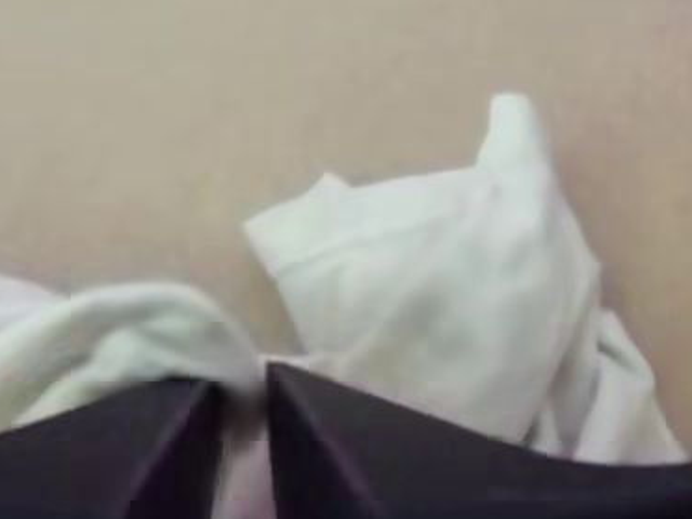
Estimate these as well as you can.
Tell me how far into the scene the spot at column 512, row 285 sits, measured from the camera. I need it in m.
About 0.158 m.
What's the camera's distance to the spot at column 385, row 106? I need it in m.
About 0.228 m.
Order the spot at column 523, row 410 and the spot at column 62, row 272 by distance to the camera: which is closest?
The spot at column 523, row 410.
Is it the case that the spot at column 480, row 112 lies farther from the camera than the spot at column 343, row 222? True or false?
True.
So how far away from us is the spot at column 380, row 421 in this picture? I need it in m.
About 0.073 m.
